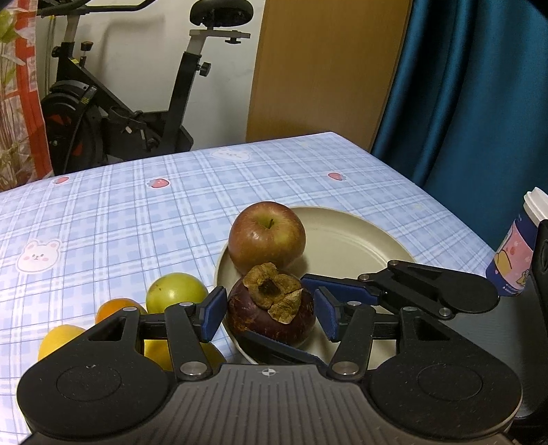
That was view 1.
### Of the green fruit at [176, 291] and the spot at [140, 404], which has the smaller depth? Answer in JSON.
{"result": "spot at [140, 404]"}

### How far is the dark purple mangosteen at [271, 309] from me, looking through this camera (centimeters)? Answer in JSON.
{"result_cm": 13.6}

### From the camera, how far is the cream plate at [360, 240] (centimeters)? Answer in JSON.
{"result_cm": 26.3}

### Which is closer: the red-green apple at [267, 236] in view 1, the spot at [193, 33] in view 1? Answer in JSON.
{"result": "red-green apple at [267, 236] in view 1"}

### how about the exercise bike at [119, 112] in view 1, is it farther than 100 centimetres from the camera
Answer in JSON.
{"result": false}

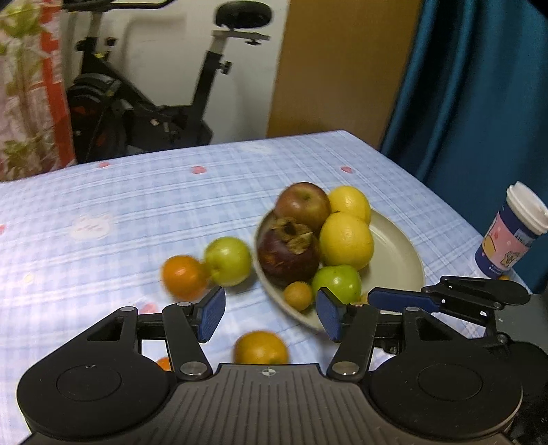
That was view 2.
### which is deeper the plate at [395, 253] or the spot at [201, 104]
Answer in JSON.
{"result": "spot at [201, 104]"}

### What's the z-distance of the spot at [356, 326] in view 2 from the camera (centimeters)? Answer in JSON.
{"result_cm": 8.4}

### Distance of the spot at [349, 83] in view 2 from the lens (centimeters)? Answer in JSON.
{"result_cm": 55.2}

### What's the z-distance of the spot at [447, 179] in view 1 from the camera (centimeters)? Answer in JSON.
{"result_cm": 43.2}

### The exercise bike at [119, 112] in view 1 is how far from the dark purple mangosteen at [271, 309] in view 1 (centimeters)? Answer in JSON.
{"result_cm": 79.6}

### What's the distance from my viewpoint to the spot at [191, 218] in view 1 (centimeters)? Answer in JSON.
{"result_cm": 27.3}

